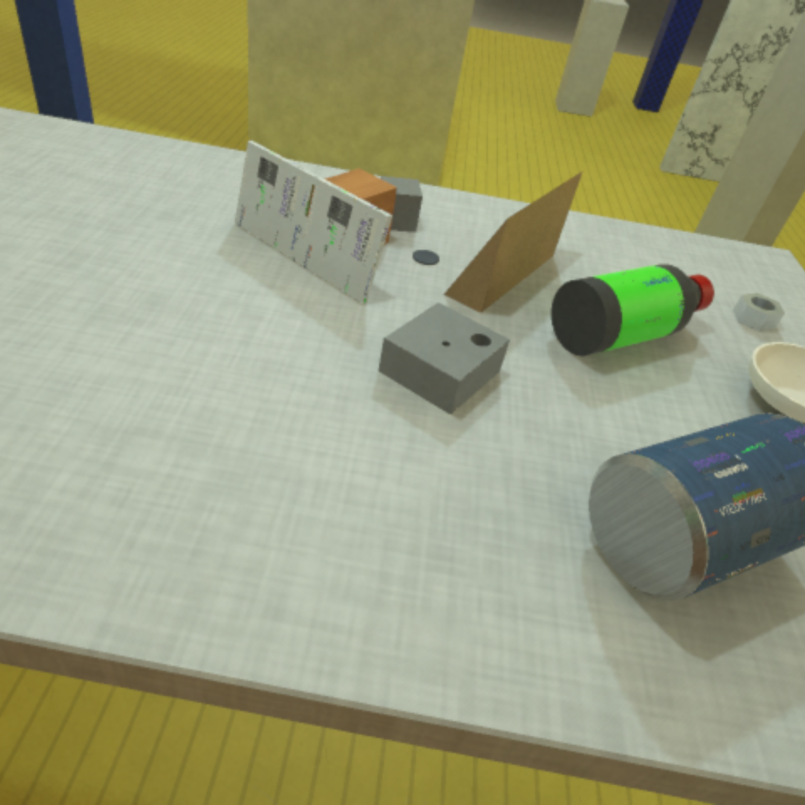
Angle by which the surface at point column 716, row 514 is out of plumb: 56 degrees
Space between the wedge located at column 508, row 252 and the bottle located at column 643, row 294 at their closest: 5 cm
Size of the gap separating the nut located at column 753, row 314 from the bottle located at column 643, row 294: 5 cm
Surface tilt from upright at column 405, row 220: 0 degrees
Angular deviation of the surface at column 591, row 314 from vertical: 0 degrees
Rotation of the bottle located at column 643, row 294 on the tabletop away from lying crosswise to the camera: 28 degrees
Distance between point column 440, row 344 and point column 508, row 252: 12 cm
